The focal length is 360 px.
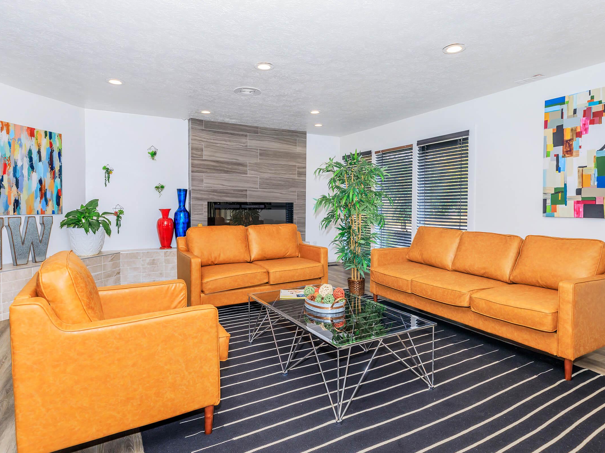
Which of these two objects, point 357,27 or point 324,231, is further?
point 324,231

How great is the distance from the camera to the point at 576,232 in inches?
137

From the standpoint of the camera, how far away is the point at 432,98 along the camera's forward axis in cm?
445

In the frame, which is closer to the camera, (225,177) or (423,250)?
(423,250)

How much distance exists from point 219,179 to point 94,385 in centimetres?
445

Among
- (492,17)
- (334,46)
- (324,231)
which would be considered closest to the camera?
(492,17)

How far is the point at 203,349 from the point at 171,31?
7.75ft

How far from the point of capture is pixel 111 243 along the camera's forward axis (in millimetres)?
5362

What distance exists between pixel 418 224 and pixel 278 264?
88.7 inches

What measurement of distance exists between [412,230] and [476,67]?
2527mm

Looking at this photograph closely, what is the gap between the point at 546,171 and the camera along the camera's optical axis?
3.69m

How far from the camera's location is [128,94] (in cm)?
441

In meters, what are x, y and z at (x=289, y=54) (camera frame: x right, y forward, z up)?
(-0.11, 3.18, 1.50)

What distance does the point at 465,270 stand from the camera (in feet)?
11.7

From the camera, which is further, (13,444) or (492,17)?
(492,17)

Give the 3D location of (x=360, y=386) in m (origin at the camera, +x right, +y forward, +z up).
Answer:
(0.38, 2.33, -1.03)

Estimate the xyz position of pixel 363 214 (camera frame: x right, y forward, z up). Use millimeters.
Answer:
(793, 4694, 156)

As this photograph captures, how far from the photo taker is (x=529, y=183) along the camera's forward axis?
3.87m

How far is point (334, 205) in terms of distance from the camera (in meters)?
4.68

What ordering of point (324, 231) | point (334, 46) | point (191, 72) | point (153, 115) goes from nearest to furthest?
point (334, 46)
point (191, 72)
point (153, 115)
point (324, 231)

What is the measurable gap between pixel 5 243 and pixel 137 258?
143 centimetres

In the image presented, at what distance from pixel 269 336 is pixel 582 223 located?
10.4 feet

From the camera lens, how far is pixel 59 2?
95.8 inches
